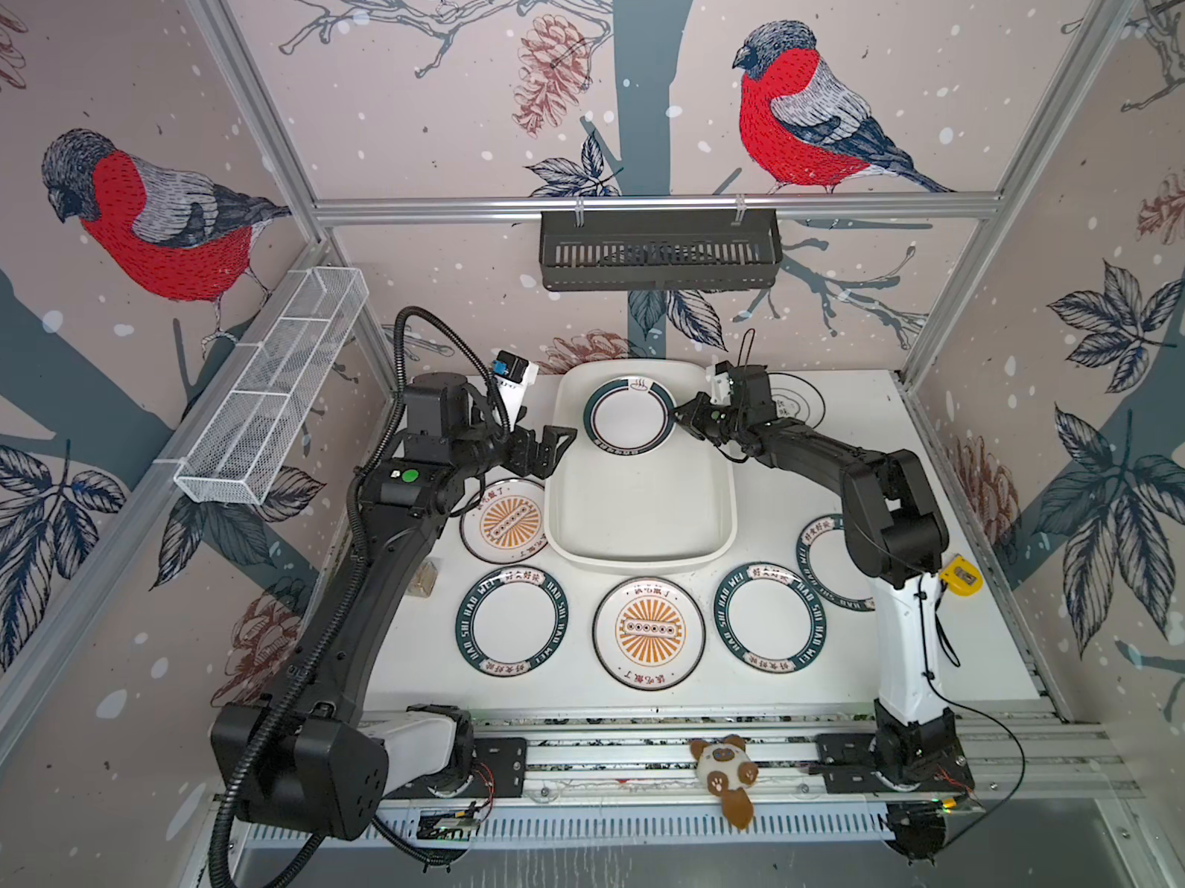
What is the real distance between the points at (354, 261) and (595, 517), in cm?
67.4
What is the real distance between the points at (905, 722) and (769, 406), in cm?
44.7
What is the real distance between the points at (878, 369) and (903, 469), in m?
0.71
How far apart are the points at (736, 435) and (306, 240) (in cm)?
82.5
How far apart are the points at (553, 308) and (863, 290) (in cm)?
64.2
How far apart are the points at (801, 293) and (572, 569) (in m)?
0.71
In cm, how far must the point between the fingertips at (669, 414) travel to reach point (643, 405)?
6.1
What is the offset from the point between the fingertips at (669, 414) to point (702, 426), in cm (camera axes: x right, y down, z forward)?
5.1, 2.4, -8.5
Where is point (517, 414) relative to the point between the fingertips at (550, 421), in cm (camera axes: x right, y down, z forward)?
-2.7, -0.8, -10.2
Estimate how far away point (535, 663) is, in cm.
82.9
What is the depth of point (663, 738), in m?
0.79
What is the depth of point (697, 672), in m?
0.83
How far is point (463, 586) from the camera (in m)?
0.92
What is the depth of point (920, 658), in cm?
62.4
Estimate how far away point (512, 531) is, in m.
0.99
